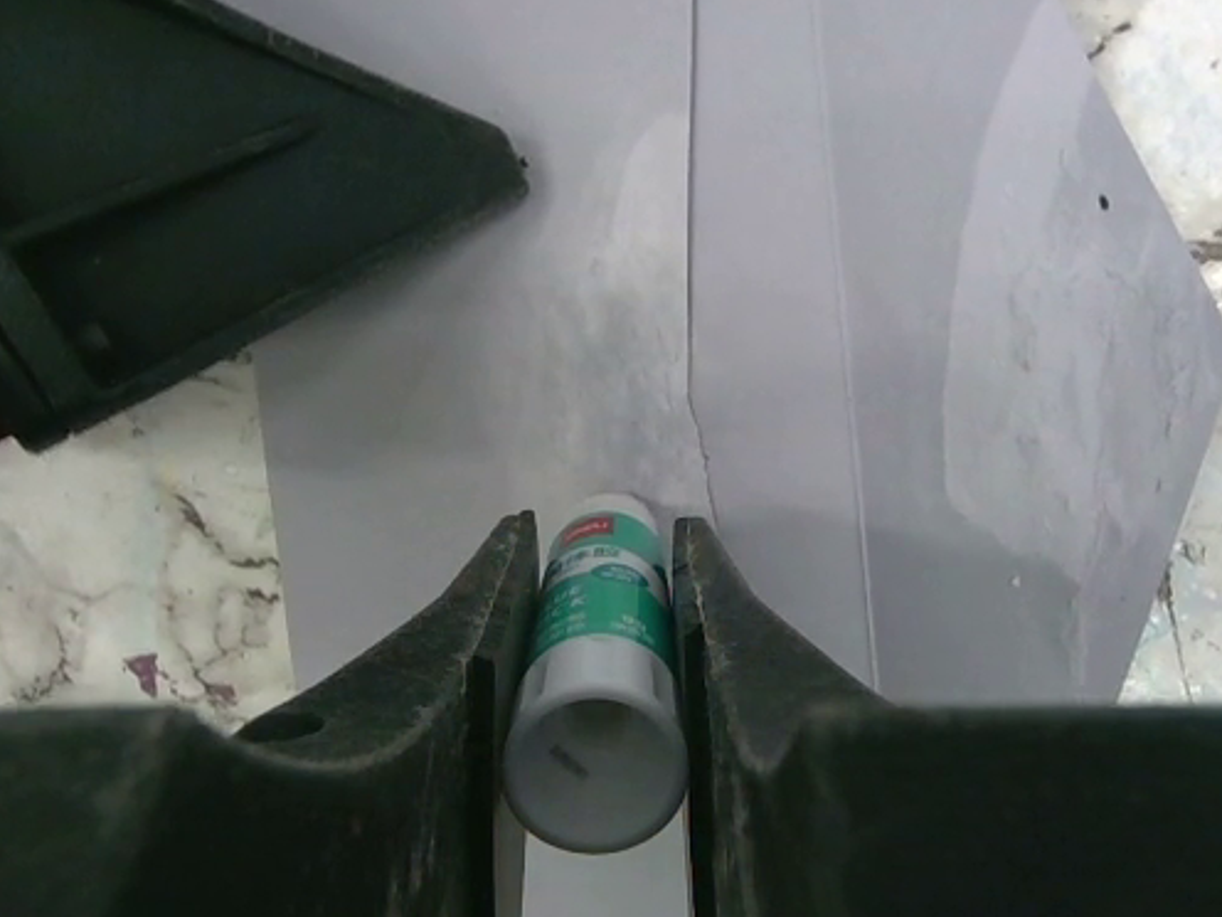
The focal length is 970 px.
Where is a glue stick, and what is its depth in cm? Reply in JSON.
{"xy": [594, 748], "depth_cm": 10.0}
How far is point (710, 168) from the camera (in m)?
0.169
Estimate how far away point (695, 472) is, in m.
0.174
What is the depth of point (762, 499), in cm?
17.3
